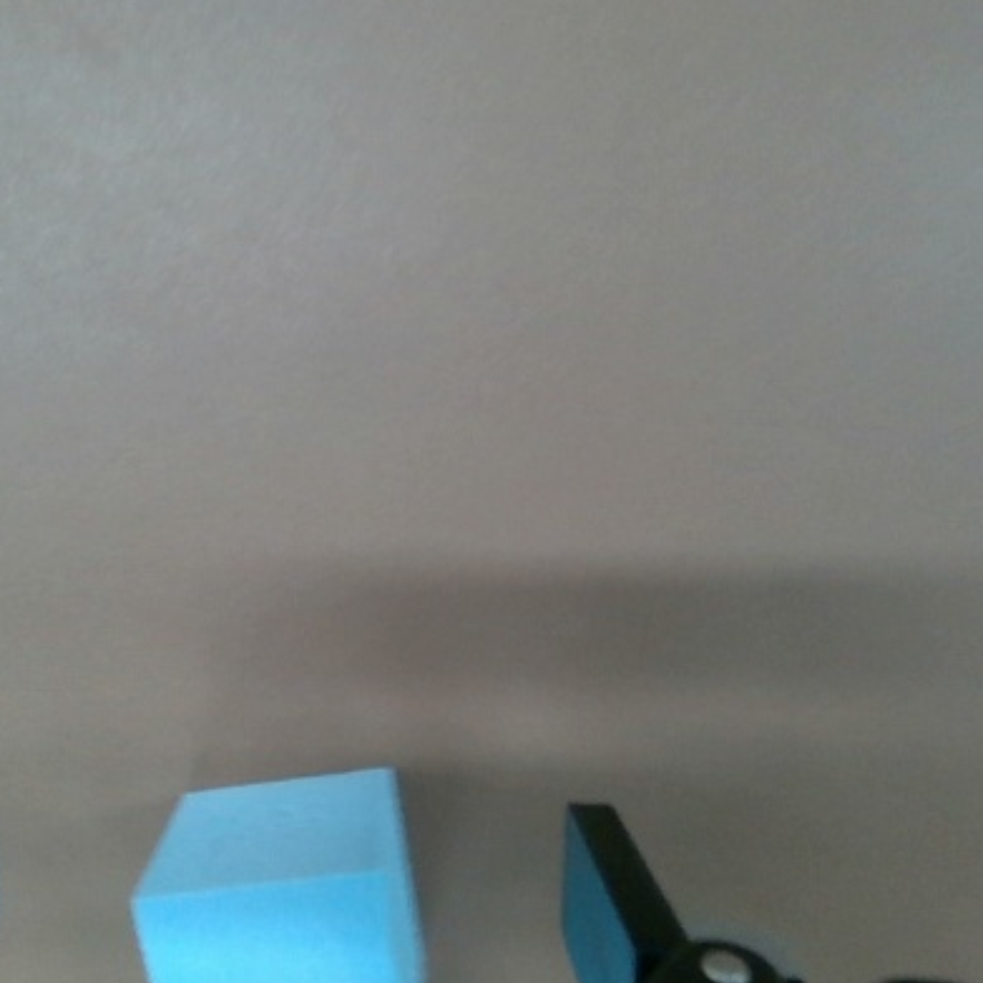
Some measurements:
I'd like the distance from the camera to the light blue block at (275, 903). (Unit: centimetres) 22.3
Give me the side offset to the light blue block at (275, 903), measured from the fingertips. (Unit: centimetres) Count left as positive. 0.6
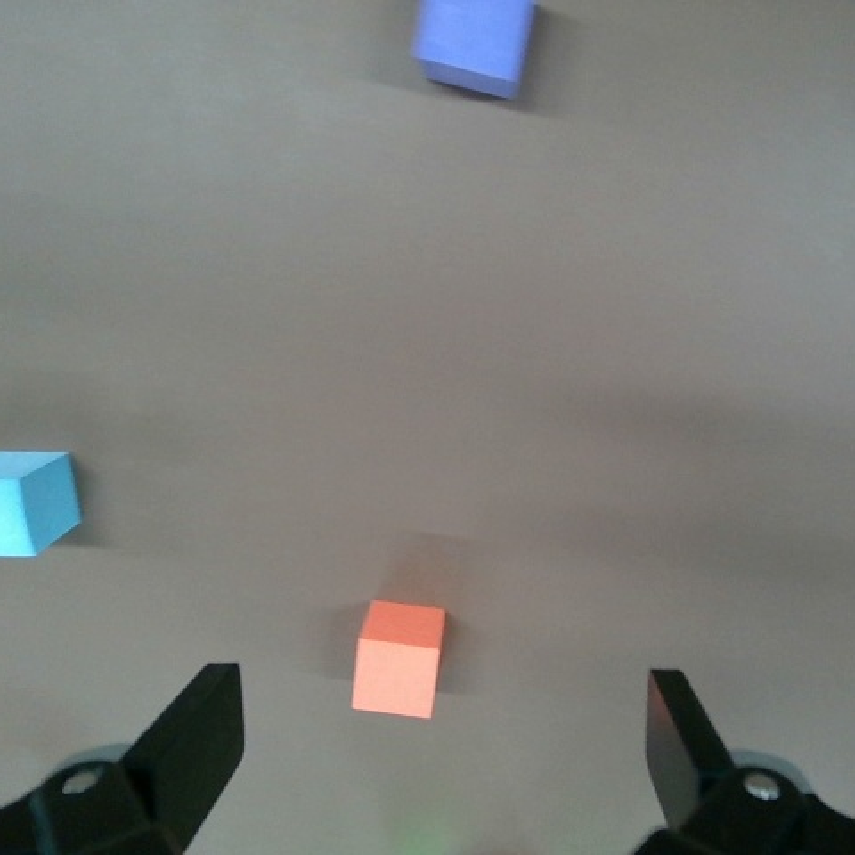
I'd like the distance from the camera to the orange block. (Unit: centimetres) 52.9
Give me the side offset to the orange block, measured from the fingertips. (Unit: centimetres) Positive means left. 5.7
